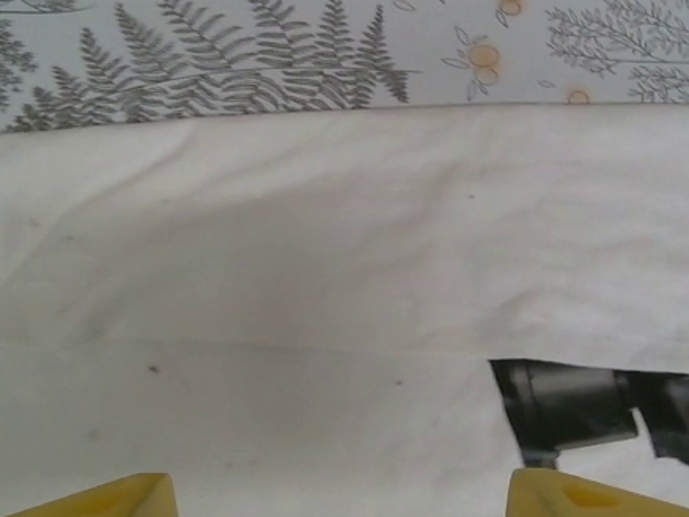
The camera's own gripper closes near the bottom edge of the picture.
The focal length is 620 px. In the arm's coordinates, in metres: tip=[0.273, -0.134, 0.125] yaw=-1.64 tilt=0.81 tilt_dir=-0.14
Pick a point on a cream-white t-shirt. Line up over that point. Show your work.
Cream-white t-shirt: pixel (293, 242)
Where the gripper would land: (316, 500)
Offset right in the image ≈ -0.007 m
Offset up in the image ≈ 0.090 m
Image right, in the arm's axes = (cos(yaw), sin(yaw)) = (cos(-1.64), sin(-1.64)) = (-0.069, -0.998)
Image up, in the arm's axes = (-sin(yaw), cos(yaw)) = (0.998, -0.069)
Move = offset right × image right + offset up × image up = -0.007 × (-0.069, -0.998) + 0.090 × (0.998, -0.069) = (0.090, 0.001) m
Target = tip + move = (0.273, -0.134) + (0.090, 0.001) = (0.363, -0.133) m
Length of the move = √(0.090² + 0.001²) = 0.090 m
Lined up to begin with (within 0.02 m)? 0.090 ≥ 0.02, so no
